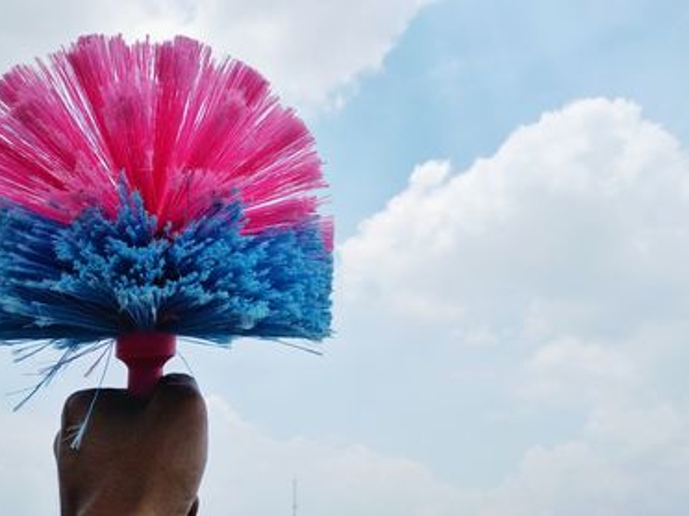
The real-world distance between the red plastic handle at column 145, row 357 and the blue bristle at column 128, row 278 is approximately 69 millimeters.
By my estimate, the blue bristle at column 128, row 278 is 738 millimeters from the camera.
The straight-line distance between the pink bristle at column 137, row 139 and the cleaning brush at column 134, row 209 is 49 millimeters.
By my estimate, the cleaning brush is 747 millimeters from the camera.
The real-world distance between the point at column 63, row 82 and the point at column 221, row 276 is approximately 149 millimeters.
From the lens, the pink bristle at column 137, row 139 is about 778 millimeters away.
The camera's distance to the red plastic handle comes out to 791 millimeters.
